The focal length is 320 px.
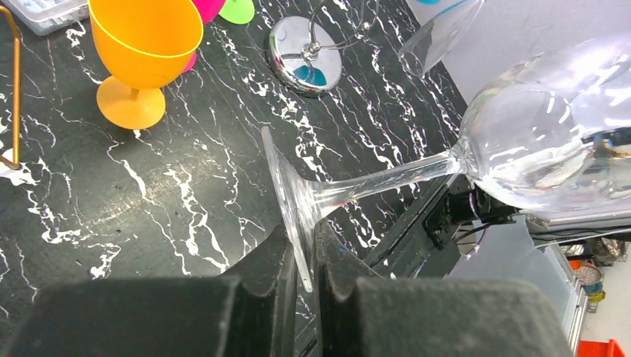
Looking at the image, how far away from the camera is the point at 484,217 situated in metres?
0.604

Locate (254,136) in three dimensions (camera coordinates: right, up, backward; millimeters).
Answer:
(-81, 67, -475)

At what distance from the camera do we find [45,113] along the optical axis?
0.344 m

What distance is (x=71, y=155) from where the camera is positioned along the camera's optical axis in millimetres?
348

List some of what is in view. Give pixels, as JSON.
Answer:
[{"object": "wine glass", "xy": [521, 141]}, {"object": "orange goblet", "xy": [145, 44]}]

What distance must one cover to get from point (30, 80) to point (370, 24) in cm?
59.9

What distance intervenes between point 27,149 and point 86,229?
0.100 m

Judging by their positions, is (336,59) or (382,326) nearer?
(382,326)

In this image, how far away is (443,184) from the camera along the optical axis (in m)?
0.694

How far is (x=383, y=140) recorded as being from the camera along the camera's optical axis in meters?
0.625

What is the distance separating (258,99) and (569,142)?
17.09 inches

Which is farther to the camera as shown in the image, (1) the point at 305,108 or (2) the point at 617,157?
(1) the point at 305,108

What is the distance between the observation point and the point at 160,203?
1.262ft

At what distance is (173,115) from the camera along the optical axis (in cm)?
41.8

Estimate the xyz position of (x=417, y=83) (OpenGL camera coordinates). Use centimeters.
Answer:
(24.8, 22.5, -73.5)

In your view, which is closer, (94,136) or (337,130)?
(94,136)

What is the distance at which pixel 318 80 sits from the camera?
0.545 m
